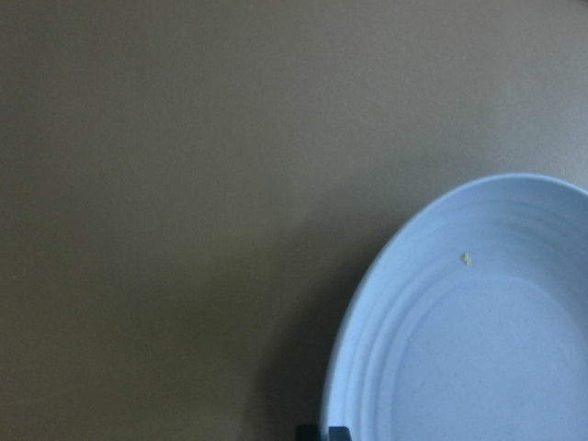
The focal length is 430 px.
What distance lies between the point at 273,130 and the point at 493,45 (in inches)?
5.88

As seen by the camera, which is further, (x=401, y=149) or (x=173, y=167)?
(x=401, y=149)

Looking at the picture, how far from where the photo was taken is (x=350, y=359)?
0.566ft

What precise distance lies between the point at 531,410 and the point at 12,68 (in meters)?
0.28

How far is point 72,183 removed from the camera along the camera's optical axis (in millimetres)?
172

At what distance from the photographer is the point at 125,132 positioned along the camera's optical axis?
18.2cm

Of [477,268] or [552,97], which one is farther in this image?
[552,97]

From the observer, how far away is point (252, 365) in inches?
7.22

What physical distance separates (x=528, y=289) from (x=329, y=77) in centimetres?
15.0

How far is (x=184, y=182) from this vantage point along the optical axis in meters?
0.19

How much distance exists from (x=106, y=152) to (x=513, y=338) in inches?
8.34

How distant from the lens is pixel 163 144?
0.609ft

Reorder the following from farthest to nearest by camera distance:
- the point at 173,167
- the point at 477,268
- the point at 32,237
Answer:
the point at 477,268
the point at 173,167
the point at 32,237

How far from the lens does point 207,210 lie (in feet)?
0.61

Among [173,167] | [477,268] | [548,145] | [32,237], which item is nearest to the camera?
[32,237]

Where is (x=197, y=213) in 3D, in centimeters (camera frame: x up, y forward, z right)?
(0.4, 18.5, -4.2)

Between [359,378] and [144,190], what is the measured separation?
119 mm

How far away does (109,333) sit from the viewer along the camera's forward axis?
16.9 cm

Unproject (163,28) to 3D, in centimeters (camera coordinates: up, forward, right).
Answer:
(8.9, 19.4, -5.9)

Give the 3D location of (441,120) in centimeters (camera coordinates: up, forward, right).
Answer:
(5.5, 23.1, 7.9)

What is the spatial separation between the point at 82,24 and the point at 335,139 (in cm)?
12.3

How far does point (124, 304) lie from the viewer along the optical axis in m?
0.17
